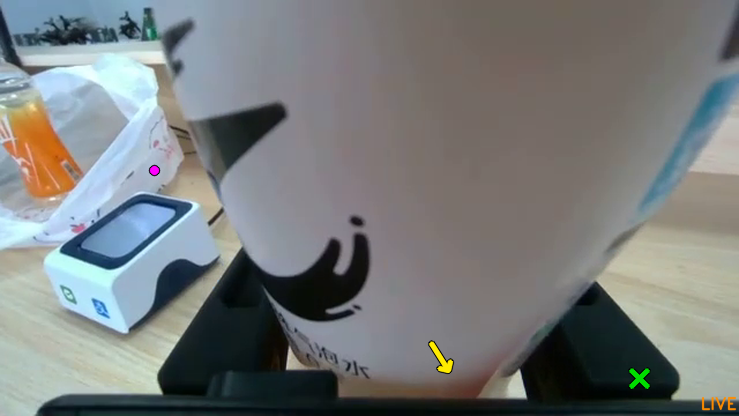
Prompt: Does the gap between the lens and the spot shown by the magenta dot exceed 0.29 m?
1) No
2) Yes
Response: 2

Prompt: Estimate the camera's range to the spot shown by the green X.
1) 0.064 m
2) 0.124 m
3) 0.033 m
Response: 1

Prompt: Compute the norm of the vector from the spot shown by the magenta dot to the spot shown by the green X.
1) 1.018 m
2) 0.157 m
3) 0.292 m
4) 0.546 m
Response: 4

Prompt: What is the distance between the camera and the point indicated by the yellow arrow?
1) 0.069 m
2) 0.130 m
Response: 1

